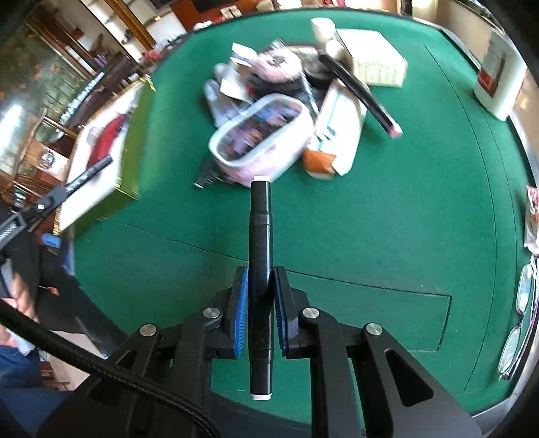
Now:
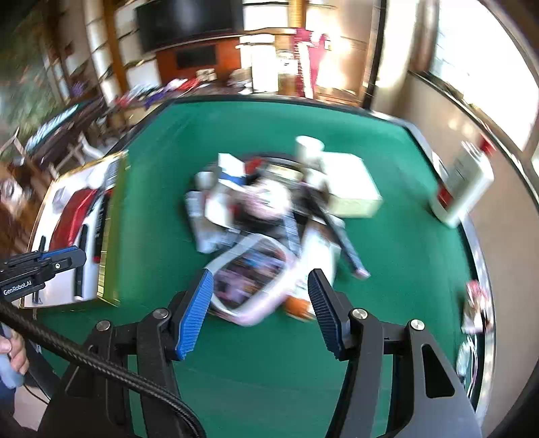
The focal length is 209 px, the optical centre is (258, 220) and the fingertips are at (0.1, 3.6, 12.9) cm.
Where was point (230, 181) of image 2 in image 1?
[241, 60]
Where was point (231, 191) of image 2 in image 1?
[244, 68]
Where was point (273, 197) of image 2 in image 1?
[284, 59]
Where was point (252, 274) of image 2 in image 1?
[261, 127]
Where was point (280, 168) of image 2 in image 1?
[296, 48]
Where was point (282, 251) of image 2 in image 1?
[295, 103]
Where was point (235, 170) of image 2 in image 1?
[249, 53]
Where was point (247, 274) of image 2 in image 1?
[256, 128]
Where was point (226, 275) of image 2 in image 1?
[234, 133]
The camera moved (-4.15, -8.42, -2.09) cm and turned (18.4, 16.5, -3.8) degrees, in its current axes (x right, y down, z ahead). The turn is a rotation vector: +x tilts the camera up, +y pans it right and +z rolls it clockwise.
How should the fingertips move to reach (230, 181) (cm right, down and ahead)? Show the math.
Same point in image 1: (241, 60)
Lens distortion: too large to triangulate
Estimated depth ~ 27.7 cm
Right of the camera ~ -3.9 cm
Down from the camera ~ -5.3 cm
Offset = (right, down, depth) - fingertips = (-3.9, -5.3, 27.7) - (0.1, 3.6, 12.9) = (-4.0, -8.9, 14.8) cm
Is that point where the fingertips would close? no
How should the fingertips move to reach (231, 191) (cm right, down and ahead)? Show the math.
Same point in image 1: (244, 68)
Lens distortion: too large to triangulate
Estimated depth ~ 27.0 cm
Right of the camera = (x - centre x) * depth / focal length = (231 - 258) * 27.0 / 209 = -3.5 cm
Down from the camera = (y - centre y) * depth / focal length = (191 - 220) * 27.0 / 209 = -3.7 cm
Offset = (right, down, depth) - fingertips = (-3.5, -3.7, 27.0) - (0.1, 3.6, 12.9) = (-3.6, -7.3, 14.1) cm
Is that point where the fingertips would close? no
